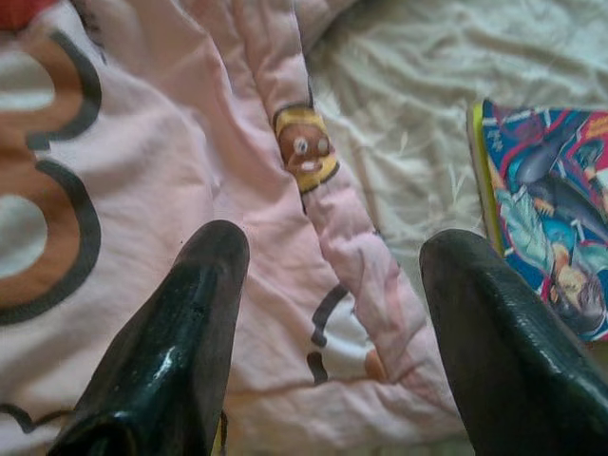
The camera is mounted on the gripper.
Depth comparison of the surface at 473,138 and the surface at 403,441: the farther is the surface at 473,138.
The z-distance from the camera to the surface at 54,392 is one hundred eighty-five millimetres.
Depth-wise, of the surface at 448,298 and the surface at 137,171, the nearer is the surface at 448,298.
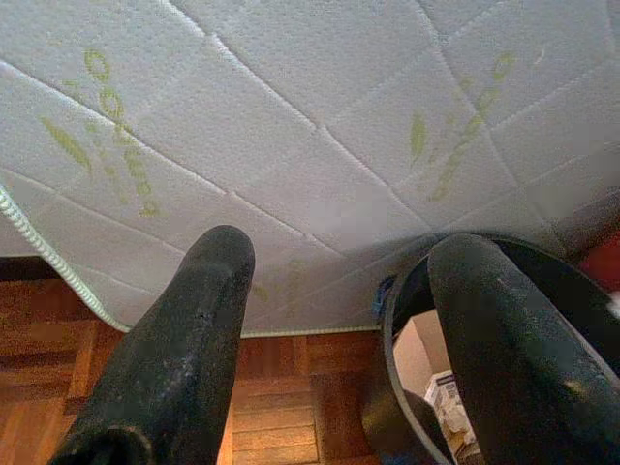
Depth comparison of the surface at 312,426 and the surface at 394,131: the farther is the surface at 312,426.
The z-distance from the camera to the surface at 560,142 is three hundred seventy-nine millimetres.
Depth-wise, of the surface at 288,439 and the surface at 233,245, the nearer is the surface at 233,245.
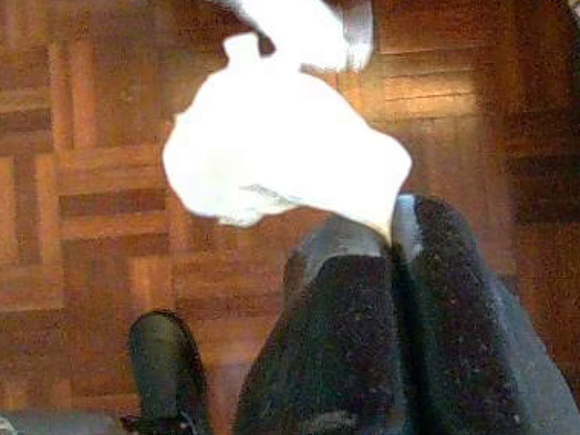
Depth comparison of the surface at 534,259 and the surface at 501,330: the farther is the surface at 534,259.
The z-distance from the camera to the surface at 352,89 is six hundred seventy-two millimetres.
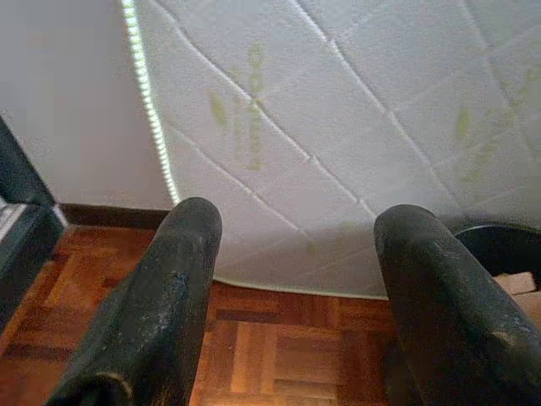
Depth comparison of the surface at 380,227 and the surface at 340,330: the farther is the surface at 340,330.
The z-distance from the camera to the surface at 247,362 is six hundred forty-four millimetres.
